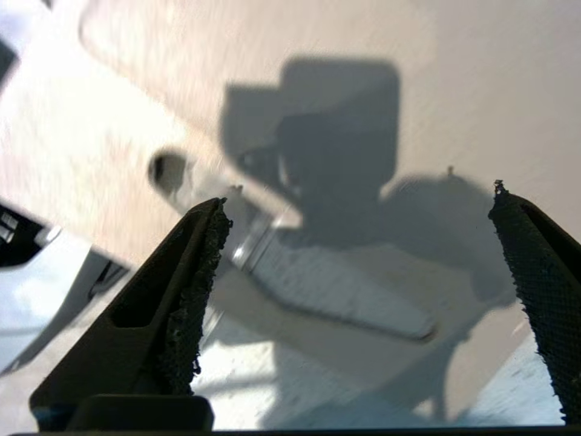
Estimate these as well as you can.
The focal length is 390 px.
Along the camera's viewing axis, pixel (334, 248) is 6.5 inches out.
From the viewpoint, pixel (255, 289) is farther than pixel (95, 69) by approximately 1.3 inches.
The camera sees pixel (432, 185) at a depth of 6.3 inches.
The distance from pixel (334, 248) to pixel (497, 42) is 4.1 inches.
